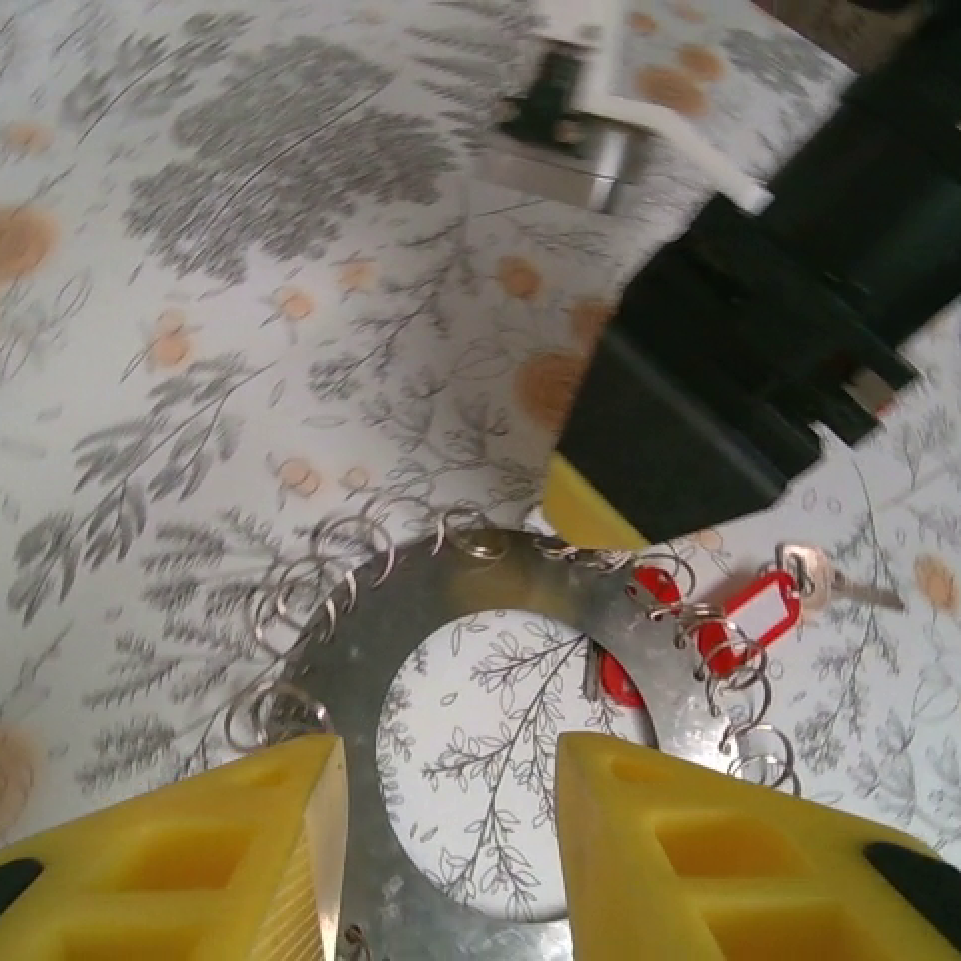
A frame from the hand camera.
After turning the printed photo 360 degrees, which side of the red-tagged key located at (765, 605) is the wallpaper located at (161, 285) on, right or left?
A. left
B. right
A
From the camera's perspective, should a hand pushing the red-tagged key located at (765, 605) sideways away from the gripper start on its right or left side?
A. left
B. right
A
Suppose the image were accidentally flipped top-to-bottom. On which side of centre would the wallpaper located at (161, 285) then be, left or right?
A. right
B. left
B
